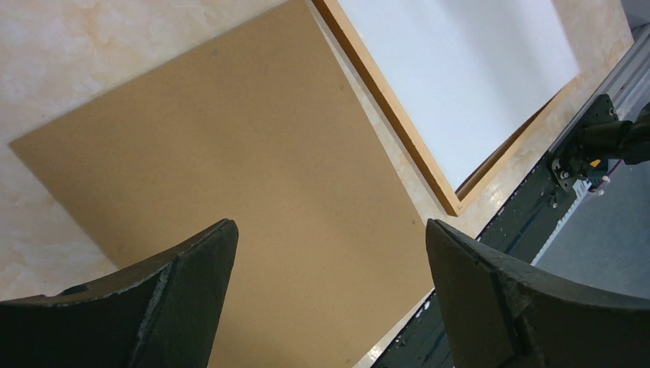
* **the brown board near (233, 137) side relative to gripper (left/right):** left
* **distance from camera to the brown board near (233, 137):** 341 millimetres
